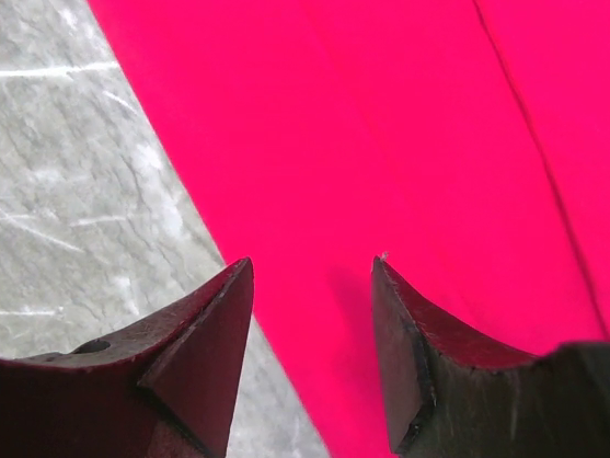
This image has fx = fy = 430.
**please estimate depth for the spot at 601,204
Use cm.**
Around 19.7 centimeters

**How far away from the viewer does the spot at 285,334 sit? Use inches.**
Around 9.0 inches

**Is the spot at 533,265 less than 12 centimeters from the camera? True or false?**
False

